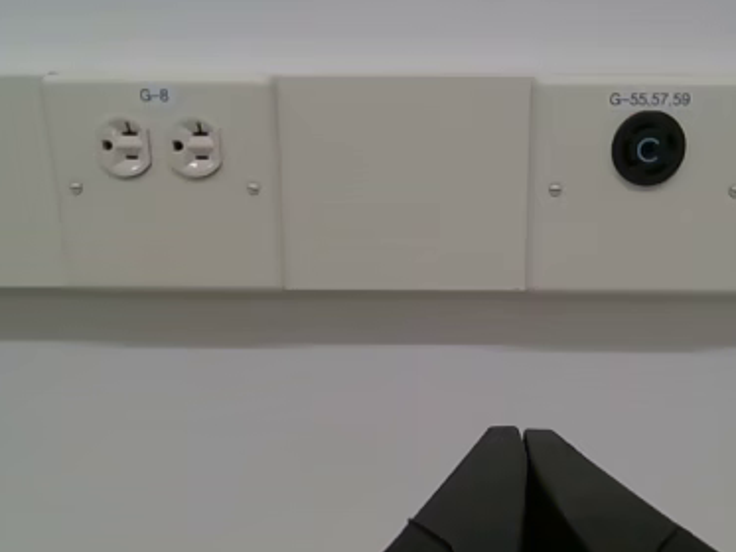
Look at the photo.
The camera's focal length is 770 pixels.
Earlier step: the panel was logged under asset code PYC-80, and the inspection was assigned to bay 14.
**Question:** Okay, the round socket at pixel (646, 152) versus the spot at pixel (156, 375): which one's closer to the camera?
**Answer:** The round socket at pixel (646, 152)

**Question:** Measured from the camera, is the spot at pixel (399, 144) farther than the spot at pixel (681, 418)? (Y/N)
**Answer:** N

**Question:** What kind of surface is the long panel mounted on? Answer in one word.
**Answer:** Wall

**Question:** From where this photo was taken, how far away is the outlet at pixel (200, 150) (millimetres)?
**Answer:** About 447 mm

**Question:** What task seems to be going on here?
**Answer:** The gripper seems to be facing a row of power sockets, perhaps to inspect them or plug something in, but no task is clearly under way.

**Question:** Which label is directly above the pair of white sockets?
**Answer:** The label G-8 is directly above them.

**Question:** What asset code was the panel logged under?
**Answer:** The panel was logged under asset code PYC-80.

